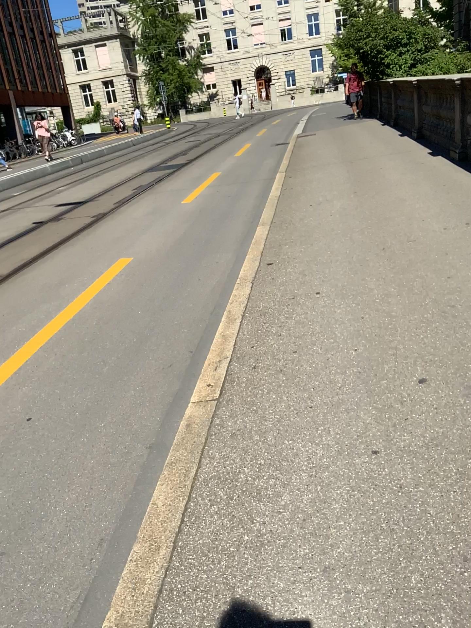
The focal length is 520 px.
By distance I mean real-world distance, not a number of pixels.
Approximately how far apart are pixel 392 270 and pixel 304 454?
2161 millimetres

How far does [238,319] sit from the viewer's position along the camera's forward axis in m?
3.51

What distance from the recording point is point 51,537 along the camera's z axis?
2.03 m

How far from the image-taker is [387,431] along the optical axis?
2150 millimetres

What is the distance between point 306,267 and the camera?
4.21 m

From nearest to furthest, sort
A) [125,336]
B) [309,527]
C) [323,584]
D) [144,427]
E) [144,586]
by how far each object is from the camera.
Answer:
[323,584]
[144,586]
[309,527]
[144,427]
[125,336]

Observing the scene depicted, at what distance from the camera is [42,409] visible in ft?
9.61

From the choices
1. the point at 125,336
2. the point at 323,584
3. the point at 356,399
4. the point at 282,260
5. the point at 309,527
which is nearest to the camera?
the point at 323,584

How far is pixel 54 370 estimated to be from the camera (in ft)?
11.1

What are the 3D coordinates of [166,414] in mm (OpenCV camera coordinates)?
(-362, 532, 2715)

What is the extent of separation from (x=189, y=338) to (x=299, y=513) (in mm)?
1891

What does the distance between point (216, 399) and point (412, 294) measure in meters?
1.58

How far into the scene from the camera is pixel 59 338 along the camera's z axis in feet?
12.8

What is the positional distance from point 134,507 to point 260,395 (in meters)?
0.80

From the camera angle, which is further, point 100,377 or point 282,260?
point 282,260

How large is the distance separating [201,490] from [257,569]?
0.44 meters

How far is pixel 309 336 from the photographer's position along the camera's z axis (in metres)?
3.07

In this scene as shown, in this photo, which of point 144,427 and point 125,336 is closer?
point 144,427

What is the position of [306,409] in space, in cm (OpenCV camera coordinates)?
(32, 45, 239)

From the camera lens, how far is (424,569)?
5.05ft

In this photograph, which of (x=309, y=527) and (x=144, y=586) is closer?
(x=144, y=586)

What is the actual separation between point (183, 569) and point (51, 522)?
2.35 ft

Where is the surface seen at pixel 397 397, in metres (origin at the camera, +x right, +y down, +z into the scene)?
(0.73, 0.39, 2.36)
